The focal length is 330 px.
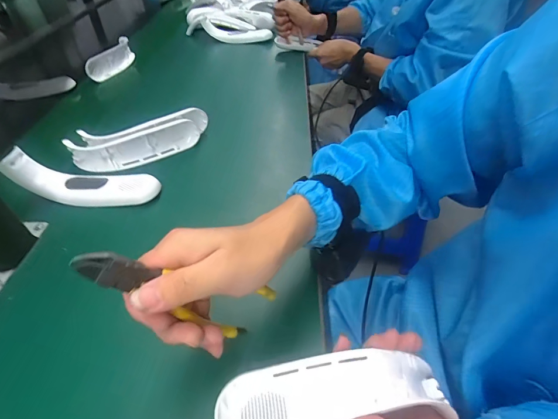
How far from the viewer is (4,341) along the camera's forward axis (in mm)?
340

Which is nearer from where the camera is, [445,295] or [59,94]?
[445,295]

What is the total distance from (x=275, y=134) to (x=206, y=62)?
0.310 meters

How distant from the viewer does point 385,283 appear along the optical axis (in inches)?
21.88

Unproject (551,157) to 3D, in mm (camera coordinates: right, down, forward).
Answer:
(182, -35, 219)

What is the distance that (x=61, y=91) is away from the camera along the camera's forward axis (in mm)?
738

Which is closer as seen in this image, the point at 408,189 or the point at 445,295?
the point at 408,189

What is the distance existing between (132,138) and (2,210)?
0.196m

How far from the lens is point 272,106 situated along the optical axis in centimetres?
103.3

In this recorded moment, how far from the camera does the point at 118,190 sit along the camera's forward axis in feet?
1.482

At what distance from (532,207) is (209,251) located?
0.240m

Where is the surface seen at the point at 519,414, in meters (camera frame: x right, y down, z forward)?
(0.175, 0.148, 0.249)

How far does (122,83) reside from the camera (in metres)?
0.874

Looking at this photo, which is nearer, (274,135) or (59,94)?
(59,94)

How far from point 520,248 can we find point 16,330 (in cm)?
46.7

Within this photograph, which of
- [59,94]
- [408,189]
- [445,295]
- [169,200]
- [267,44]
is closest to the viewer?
[408,189]

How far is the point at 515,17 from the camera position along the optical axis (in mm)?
609

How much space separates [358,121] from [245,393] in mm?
789

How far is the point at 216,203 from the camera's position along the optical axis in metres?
0.547

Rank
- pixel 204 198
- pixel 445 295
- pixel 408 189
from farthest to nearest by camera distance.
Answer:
pixel 204 198 > pixel 445 295 > pixel 408 189

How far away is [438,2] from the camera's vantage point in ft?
1.980

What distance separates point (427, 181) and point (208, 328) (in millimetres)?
254

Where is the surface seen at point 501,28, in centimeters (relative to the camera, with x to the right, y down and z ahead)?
(43.0, -35.0, 62.0)
